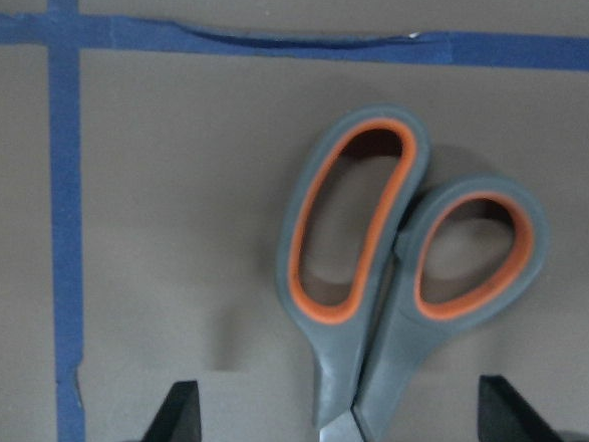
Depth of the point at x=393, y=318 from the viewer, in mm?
142
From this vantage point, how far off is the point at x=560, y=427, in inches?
6.2
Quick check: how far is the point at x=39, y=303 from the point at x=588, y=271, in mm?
181
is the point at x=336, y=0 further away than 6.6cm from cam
Yes
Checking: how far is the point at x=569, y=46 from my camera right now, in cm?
13.9
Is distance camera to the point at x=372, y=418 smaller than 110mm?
No
